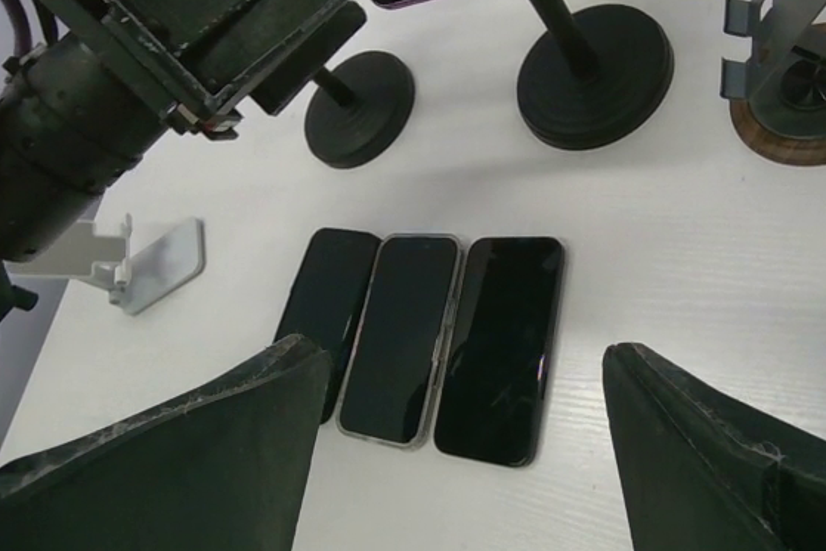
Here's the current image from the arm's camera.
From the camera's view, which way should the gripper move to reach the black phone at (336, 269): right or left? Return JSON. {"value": "left"}
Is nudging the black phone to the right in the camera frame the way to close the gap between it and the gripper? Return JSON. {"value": "yes"}
